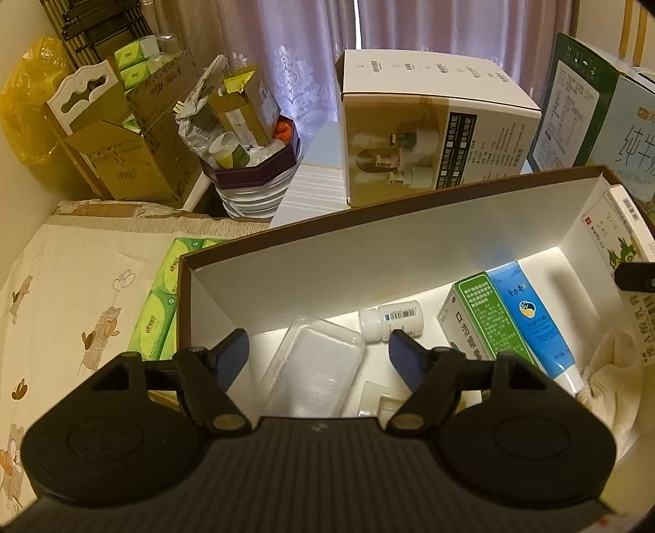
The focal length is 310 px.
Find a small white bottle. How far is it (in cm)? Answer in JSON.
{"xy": [393, 318], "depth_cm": 22.1}
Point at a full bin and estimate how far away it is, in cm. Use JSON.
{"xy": [250, 148], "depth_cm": 78.1}
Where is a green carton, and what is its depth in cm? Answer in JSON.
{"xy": [483, 320], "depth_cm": 17.7}
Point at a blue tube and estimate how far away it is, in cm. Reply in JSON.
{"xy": [528, 320], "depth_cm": 21.5}
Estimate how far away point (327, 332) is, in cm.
24.5
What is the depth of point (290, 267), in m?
0.184
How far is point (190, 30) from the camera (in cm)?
101.1
